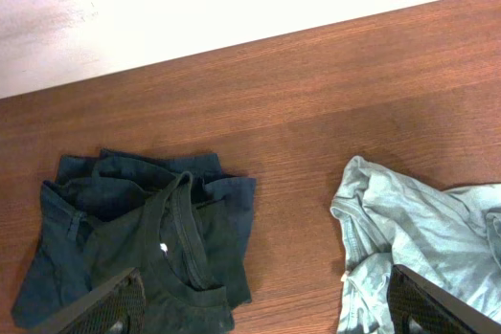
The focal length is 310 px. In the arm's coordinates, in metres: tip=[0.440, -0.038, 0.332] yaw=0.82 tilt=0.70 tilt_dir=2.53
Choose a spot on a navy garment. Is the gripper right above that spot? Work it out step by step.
Navy garment: at (121, 177)
Spot straight below the gripper: (297, 256)
Offset right in the picture ≈ -0.245 m
Offset up in the picture ≈ 0.106 m
Picture right, in the arm's axes = (cos(yaw), sin(yaw)) = (cos(0.82), sin(0.82)) = (0.682, 0.731)
Picture up, in the arm's axes = (-sin(yaw), cos(yaw)) = (-0.731, 0.682)
Move = offset right × picture right + offset up × picture up = -0.245 × (0.682, 0.731) + 0.106 × (-0.731, 0.682) = (-0.245, -0.107) m
New position = tip + move = (0.440, -0.038) + (-0.245, -0.107) = (0.195, -0.145) m
Distance to move = √((-0.245)² + (-0.107)²) = 0.267 m
Lined up (within 0.02 m)? 0.267 ≥ 0.02, so no
